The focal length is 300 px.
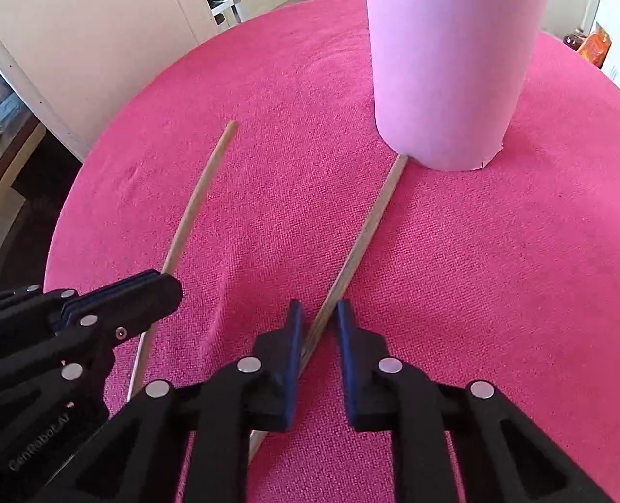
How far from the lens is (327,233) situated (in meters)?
0.148

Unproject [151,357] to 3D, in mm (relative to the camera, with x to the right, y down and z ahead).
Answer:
(-85, 58, 139)

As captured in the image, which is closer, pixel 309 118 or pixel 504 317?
pixel 504 317

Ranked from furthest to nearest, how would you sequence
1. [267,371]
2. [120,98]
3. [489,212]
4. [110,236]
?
[120,98] → [110,236] → [489,212] → [267,371]

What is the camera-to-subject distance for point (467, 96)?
101 mm

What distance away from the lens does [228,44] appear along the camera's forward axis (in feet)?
0.824

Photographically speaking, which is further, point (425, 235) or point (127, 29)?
point (127, 29)

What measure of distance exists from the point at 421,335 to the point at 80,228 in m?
0.247

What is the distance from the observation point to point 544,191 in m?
0.131

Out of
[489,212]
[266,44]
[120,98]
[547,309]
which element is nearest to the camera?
[547,309]

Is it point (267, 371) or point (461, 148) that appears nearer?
point (267, 371)

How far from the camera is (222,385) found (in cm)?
7.3

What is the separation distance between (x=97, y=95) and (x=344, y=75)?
316 millimetres

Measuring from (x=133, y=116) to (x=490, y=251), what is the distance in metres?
0.310

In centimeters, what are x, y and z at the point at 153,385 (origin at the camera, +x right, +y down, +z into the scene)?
(-4.4, 3.8, 6.9)

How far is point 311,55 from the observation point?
21.3 centimetres

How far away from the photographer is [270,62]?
219 mm

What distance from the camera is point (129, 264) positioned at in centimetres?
16.4

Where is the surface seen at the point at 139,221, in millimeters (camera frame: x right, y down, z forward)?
(-113, -18, 176)

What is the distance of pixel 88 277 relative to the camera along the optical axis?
16.8 cm

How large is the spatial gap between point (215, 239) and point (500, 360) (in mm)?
155

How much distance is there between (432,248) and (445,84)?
0.075 meters

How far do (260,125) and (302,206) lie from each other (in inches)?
2.95
